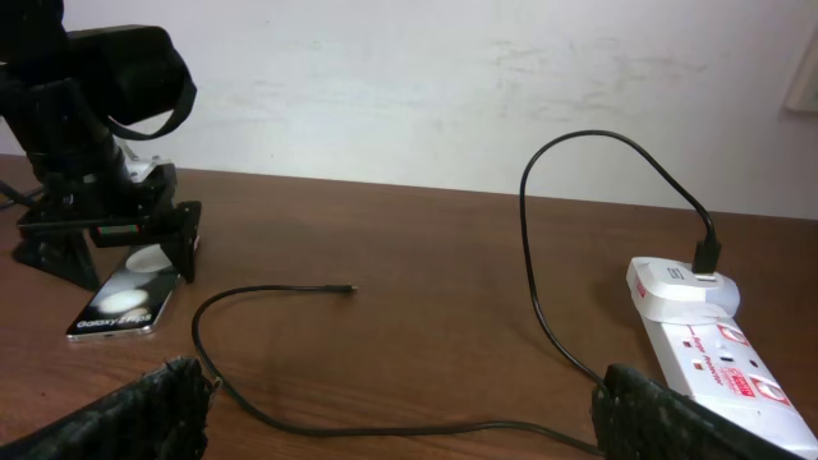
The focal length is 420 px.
[request] Left of the end effector or right of it, where's the white adapter at (x=713, y=369)?
[reply] right
[request] What is the distance that the fingertips are from the phone?
[reply] 37.9 centimetres
[request] how far forward along the gripper's axis is the white adapter at (x=713, y=369) relative to the finger tips
[reply] 15.1 centimetres
